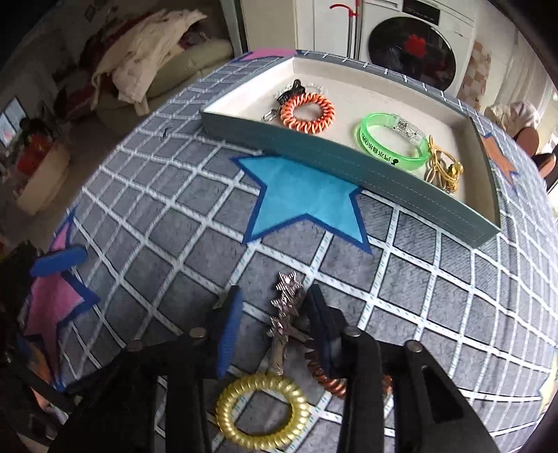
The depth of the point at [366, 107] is 0.212 m.
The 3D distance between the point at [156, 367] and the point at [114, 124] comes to 1.512 m.
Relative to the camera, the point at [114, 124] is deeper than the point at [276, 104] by 0.717 m.
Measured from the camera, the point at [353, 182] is 0.160 m away.
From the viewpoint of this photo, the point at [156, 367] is 0.059 m away.
